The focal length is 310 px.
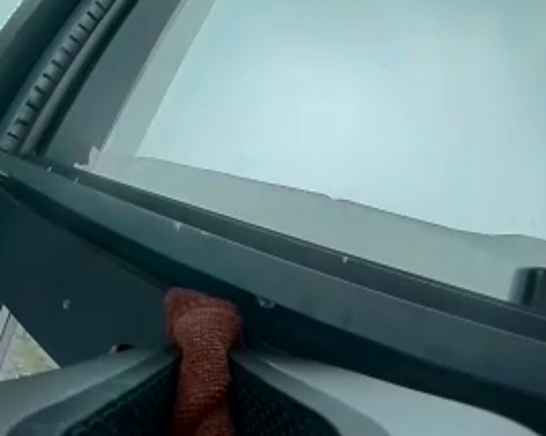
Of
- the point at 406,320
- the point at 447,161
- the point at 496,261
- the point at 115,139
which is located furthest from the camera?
the point at 115,139

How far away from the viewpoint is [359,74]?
21.6 cm

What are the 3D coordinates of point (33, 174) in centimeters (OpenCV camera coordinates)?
(-14.9, -2.7, 15.6)

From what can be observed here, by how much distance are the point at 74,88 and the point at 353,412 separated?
0.30m

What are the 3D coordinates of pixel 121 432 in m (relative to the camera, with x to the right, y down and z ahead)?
(-0.036, 0.056, 0.064)

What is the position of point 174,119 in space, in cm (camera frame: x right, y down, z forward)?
(-8.5, -8.7, 25.1)

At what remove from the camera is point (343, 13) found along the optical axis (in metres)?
0.24

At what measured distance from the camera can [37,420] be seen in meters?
0.04

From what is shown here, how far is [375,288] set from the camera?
110 mm

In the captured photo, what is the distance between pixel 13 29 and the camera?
195 millimetres

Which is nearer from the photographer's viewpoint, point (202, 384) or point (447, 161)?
point (202, 384)

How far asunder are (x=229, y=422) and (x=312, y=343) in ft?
0.14

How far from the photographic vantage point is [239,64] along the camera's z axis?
0.824 ft

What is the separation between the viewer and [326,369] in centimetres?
8.9

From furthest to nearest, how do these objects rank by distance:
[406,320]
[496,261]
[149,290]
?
1. [496,261]
2. [149,290]
3. [406,320]

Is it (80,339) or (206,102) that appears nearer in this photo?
(80,339)

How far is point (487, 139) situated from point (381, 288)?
139 mm

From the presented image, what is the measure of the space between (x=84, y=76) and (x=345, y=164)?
23.5cm

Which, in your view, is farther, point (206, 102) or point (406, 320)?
point (206, 102)

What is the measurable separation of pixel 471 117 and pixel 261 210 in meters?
0.15

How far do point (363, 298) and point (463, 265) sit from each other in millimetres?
101

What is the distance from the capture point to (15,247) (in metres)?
0.16

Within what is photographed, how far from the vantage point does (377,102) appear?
0.20 m
